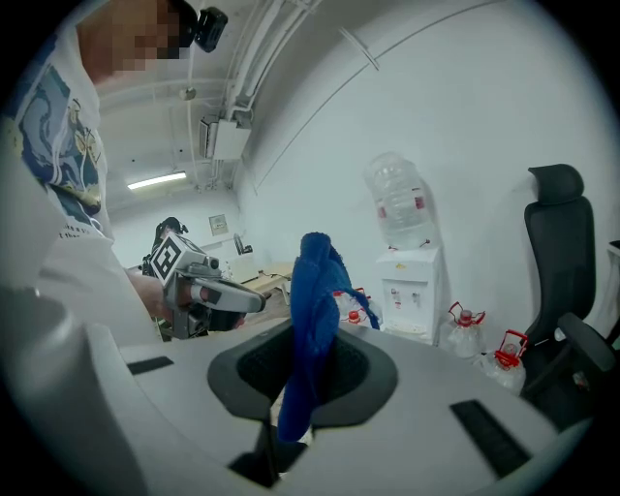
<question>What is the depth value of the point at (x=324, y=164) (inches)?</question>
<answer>48.8 in</answer>
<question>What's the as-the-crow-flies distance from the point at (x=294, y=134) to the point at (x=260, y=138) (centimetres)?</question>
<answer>110.1 cm</answer>
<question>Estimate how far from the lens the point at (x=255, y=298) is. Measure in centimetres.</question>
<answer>17.5 cm</answer>
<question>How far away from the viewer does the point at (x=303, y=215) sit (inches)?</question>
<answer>65.6 in</answer>
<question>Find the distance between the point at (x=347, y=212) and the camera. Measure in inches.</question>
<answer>46.5 in</answer>
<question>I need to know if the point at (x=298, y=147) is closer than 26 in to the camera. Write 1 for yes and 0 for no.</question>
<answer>0</answer>
